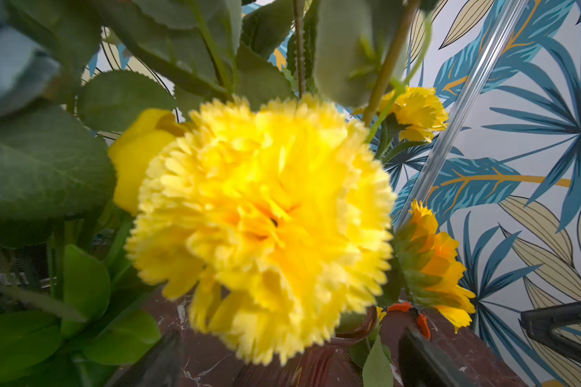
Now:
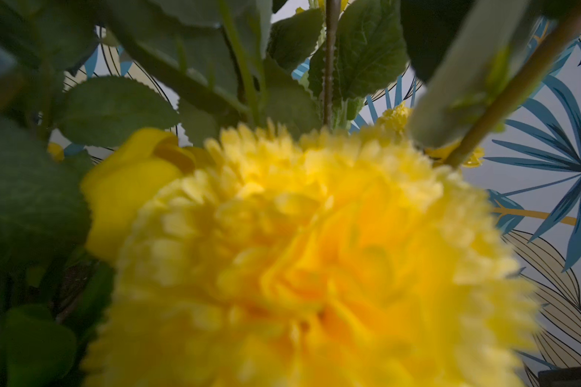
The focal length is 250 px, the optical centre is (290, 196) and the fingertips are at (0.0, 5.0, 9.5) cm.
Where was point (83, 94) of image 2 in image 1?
[96, 87]
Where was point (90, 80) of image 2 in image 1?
[101, 75]
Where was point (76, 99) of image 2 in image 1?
[90, 92]
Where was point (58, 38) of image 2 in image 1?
[74, 42]
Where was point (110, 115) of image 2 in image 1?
[118, 104]
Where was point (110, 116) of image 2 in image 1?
[119, 105]
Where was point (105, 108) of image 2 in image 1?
[114, 98]
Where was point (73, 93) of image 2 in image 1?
[88, 87]
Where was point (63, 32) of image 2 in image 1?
[78, 37]
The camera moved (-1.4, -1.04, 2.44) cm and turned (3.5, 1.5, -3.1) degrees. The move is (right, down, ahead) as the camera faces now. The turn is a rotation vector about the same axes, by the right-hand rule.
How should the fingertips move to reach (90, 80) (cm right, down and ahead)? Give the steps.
In image 1: (101, 75)
Lens distortion: small, but non-square pixels can throw off triangulation
Estimated depth: about 11.0 cm
Right of the camera: about -8.8 cm
Down from the camera: about -4.8 cm
Offset = (right, down, depth) - fingertips = (-8.8, -4.8, 11.0) - (0.0, 5.0, 9.5) = (-8.8, -9.8, 1.5) cm
Between the fingers? no
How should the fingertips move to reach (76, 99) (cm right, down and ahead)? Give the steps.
In image 1: (90, 92)
Lens distortion: small, but non-square pixels can throw off triangulation
Estimated depth: about 10.9 cm
Right of the camera: about -9.4 cm
Down from the camera: about -3.9 cm
Offset = (right, down, depth) - fingertips = (-9.4, -3.9, 10.9) - (0.0, 5.0, 9.5) = (-9.4, -8.9, 1.4) cm
Between the fingers? no
